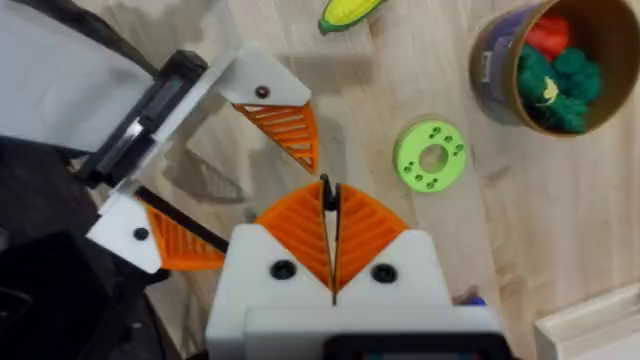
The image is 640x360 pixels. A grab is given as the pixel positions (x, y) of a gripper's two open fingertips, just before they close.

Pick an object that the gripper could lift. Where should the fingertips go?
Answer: [[403, 190], [425, 155]]

